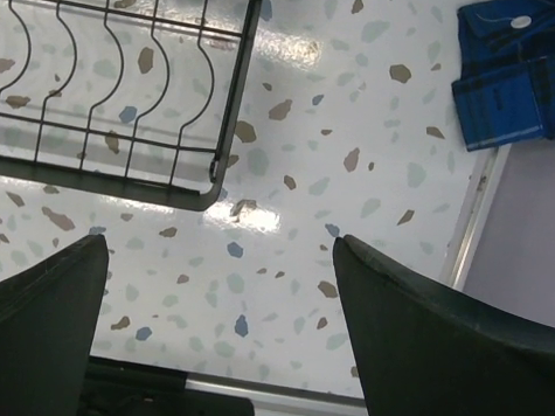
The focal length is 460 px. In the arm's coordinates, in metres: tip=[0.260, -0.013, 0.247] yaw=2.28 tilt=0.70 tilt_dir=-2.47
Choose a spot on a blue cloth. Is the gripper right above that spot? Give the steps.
Blue cloth: at (521, 88)
Spot straight below the gripper: (213, 161)
Error right in the image: about 0.236 m
Error up in the image: about 0.058 m
Image right, in the arm's axes = (cos(yaw), sin(yaw)) = (cos(2.28), sin(2.28)) = (-0.651, 0.759)
Image up, in the arm's axes = (-sin(yaw), cos(yaw)) = (-0.759, -0.651)
Move = error right * image right + error up * image up = 0.236 * (-0.651, 0.759) + 0.058 * (-0.759, -0.651) = (-0.198, 0.141) m
Target = tip + move = (0.260, -0.013) + (-0.198, 0.141) = (0.062, 0.128) m
Length of the move = sqrt((-0.198)^2 + 0.141^2) = 0.243 m
Lined up (within 0.02 m)? 0.243 >= 0.02, so no
